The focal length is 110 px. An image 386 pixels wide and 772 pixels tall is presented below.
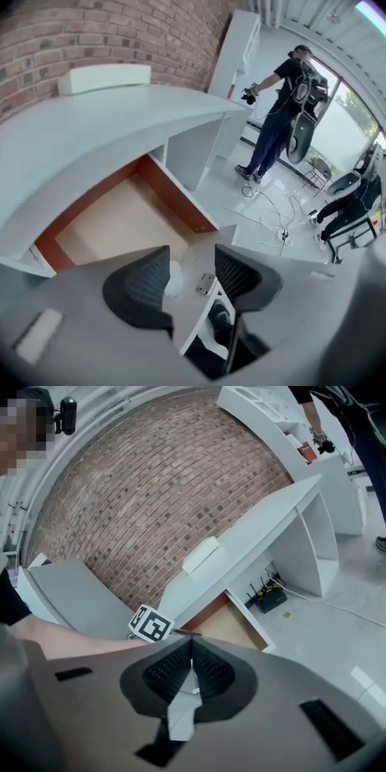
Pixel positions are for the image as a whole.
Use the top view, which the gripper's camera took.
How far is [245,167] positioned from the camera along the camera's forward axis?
56.14 inches

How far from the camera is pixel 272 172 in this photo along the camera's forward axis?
5.863 ft

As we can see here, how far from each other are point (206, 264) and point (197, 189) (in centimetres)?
87.8

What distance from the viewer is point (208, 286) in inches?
6.57

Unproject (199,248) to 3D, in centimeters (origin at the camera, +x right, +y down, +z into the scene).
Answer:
(1.9, 14.7, 28.3)

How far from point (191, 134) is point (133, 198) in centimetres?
61.5

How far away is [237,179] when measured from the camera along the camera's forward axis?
134.5cm

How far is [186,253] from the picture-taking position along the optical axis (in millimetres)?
305

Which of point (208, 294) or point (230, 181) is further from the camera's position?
point (230, 181)

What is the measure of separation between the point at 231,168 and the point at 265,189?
55.0 centimetres

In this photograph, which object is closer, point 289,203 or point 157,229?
point 157,229

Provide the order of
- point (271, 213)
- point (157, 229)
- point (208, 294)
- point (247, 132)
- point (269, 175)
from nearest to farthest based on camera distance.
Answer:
point (208, 294) → point (157, 229) → point (271, 213) → point (269, 175) → point (247, 132)

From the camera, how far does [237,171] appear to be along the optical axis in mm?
1464

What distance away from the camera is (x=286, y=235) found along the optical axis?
0.978 m

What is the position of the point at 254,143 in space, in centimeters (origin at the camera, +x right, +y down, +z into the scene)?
(145.1, -116.5, 236.3)

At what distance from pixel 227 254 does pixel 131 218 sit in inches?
10.27

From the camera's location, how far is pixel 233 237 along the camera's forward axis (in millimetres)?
232

